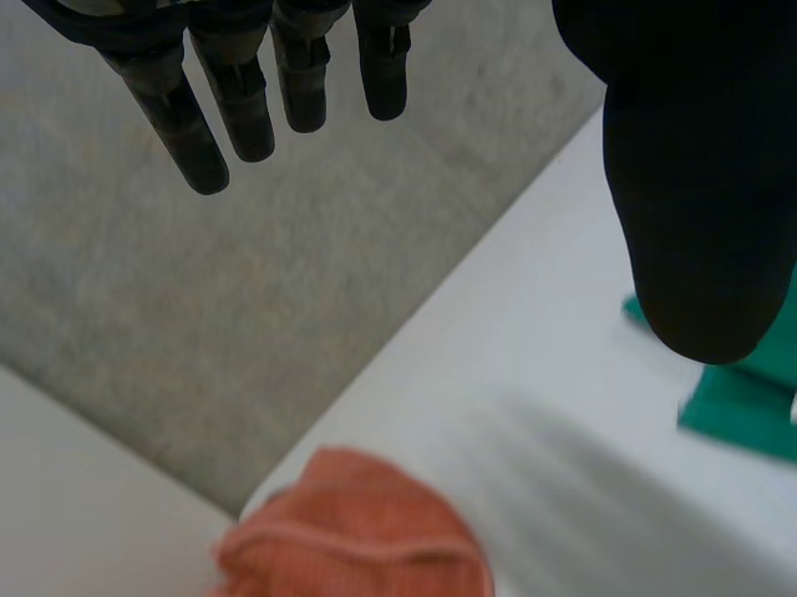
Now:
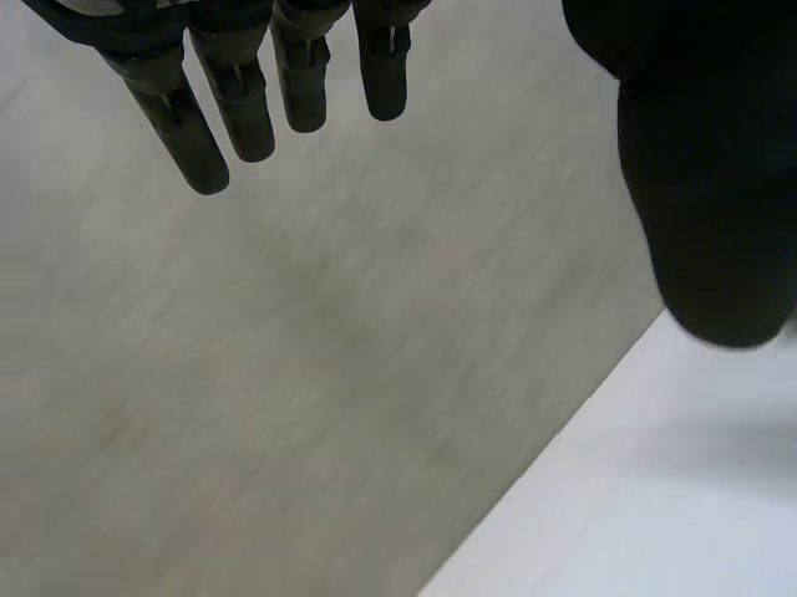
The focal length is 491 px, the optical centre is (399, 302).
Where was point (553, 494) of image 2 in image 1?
[565, 178]
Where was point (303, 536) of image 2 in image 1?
[331, 238]
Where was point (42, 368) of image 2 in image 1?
[56, 97]
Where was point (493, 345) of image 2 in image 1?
[506, 40]
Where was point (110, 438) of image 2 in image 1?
[138, 160]
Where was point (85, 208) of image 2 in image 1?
out of view
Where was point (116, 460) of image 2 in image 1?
[149, 180]
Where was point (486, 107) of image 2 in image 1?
out of view
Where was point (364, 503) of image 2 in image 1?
[384, 207]
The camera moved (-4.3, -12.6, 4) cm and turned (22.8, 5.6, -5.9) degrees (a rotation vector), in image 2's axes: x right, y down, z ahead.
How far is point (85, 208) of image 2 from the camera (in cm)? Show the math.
Match in image 1: out of view, so can't triangulate
Estimated depth ≈ 58.4 cm
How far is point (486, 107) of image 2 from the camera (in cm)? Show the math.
Match in image 1: out of view, so can't triangulate
Estimated depth ≈ 82.8 cm
